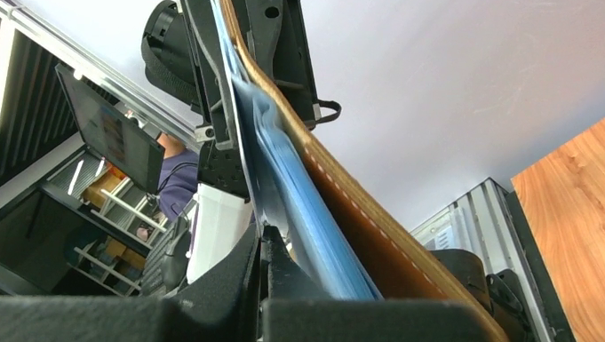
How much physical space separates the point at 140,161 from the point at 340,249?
2.195 ft

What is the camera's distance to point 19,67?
295.3 centimetres

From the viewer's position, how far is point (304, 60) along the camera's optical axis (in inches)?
9.04

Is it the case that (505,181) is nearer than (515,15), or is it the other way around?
(515,15)

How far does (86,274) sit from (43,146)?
1.492 meters

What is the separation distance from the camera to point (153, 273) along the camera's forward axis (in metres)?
0.757

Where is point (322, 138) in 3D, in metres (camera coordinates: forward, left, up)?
(0.710, -0.035, 0.060)

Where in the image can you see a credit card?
(248,155)

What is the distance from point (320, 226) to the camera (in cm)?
10.2

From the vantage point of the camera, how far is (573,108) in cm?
59.6

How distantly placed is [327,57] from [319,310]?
0.625m

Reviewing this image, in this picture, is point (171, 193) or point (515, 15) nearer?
point (515, 15)

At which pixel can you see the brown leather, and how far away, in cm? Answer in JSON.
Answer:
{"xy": [352, 205], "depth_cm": 11.3}

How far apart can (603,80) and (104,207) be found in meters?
4.430

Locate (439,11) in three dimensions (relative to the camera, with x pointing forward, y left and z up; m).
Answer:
(0.561, -0.193, 0.227)

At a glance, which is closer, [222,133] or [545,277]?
[222,133]

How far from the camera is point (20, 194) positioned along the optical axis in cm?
373.8

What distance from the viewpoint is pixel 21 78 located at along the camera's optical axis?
306.3 centimetres

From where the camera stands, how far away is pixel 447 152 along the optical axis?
2.222ft
